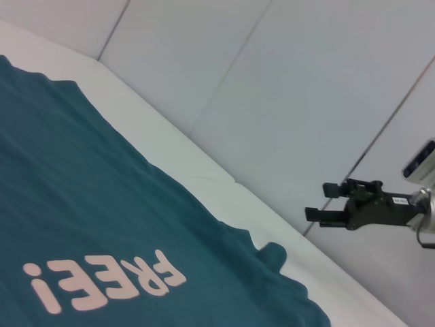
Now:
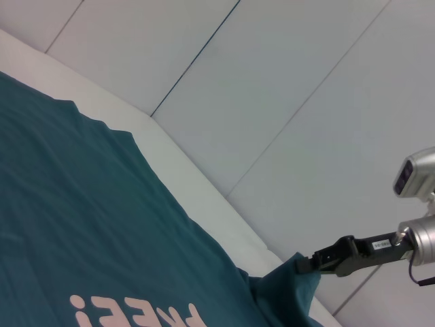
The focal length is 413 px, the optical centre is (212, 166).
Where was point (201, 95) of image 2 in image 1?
[147, 30]
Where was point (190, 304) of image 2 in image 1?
[157, 251]
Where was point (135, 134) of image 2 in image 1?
[80, 82]
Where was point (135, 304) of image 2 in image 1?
[97, 260]
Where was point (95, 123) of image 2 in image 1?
[33, 76]
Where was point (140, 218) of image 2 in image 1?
[95, 172]
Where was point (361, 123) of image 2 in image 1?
[314, 43]
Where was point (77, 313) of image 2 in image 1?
[33, 280]
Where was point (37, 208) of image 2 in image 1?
out of view
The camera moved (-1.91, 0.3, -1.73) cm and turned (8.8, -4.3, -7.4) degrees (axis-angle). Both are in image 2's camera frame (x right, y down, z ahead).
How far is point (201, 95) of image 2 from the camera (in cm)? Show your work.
Match in image 1: (147, 30)
Lens distortion: small
Without the rotation = (147, 30) rotated by (-8.8, 4.3, 7.4) degrees = (193, 93)
Disparity in x = 193 - 201 = -8 px, too small to triangulate
Depth by eye ≈ 118.3 cm
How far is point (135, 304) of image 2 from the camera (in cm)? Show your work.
Match in image 1: (97, 260)
Lens distortion: small
Without the rotation = (97, 260) rotated by (-8.8, 4.3, 7.4) degrees = (110, 313)
Disparity in x = 110 - 135 = -25 px
Pixels from centre = 110 - 212 = -102 px
Depth = (focal length × move right - pixels from centre × move ahead) / disparity = (413 × (-1.91) - (-102) × (-1.73)) / (-25) = (-788.83 - 176.46) / (-25) = -965.29 / (-25) = 38.6 cm
